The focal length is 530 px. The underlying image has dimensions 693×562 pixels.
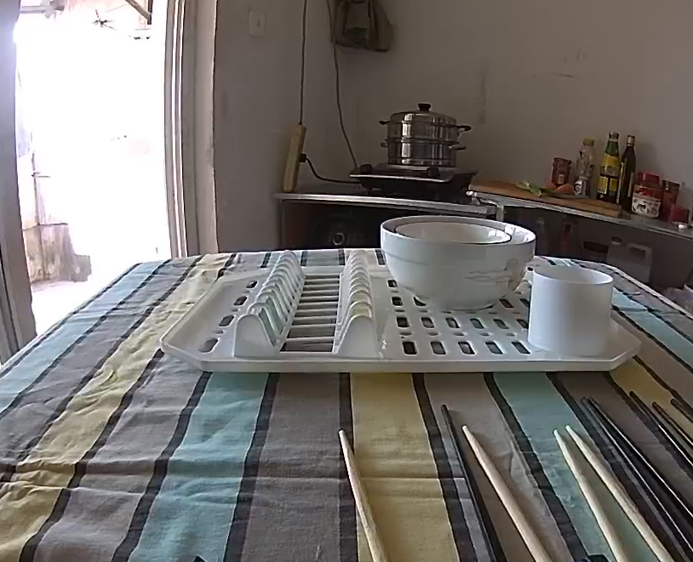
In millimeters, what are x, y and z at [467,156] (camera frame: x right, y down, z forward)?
(440, -485, 1913)

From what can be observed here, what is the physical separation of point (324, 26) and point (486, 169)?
2.654ft

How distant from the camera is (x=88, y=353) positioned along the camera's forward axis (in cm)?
42.9

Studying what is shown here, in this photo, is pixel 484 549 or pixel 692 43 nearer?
pixel 484 549

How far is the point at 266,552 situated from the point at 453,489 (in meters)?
0.100

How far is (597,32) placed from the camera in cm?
159.0

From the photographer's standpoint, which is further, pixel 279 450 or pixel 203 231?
pixel 203 231

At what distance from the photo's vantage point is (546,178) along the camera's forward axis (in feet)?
5.847

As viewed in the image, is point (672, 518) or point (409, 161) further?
point (409, 161)

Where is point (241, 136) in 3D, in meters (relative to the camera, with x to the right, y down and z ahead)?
(-0.328, -0.466, 1.586)

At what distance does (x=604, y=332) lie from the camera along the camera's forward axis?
1.261 feet

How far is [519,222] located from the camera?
1730mm

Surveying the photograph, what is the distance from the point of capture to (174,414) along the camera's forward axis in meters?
0.318

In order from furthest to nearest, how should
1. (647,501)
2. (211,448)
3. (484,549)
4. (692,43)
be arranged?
1. (692,43)
2. (211,448)
3. (647,501)
4. (484,549)

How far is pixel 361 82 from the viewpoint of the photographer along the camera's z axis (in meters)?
2.035

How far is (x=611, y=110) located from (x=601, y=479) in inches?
68.83

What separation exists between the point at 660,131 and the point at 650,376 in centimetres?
156.2

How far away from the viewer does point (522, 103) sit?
1.782m

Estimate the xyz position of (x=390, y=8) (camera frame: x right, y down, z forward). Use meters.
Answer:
(0.144, -1.127, 1.915)

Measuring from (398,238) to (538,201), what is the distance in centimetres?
101.6

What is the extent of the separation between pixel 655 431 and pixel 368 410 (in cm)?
19.4

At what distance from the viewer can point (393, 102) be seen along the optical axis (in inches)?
78.91

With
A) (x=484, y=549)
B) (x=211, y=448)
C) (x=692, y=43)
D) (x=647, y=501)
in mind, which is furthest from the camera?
(x=692, y=43)
